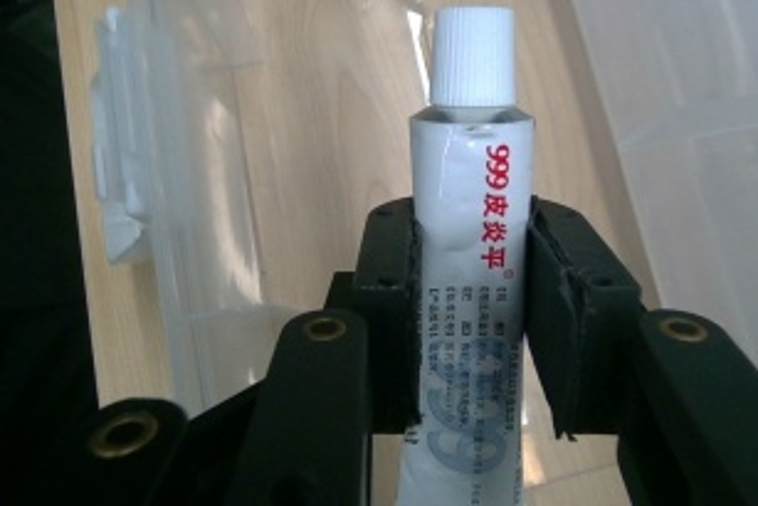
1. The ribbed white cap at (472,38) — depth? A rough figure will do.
0.09 m
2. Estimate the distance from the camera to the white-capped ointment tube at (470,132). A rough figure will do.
0.09 m
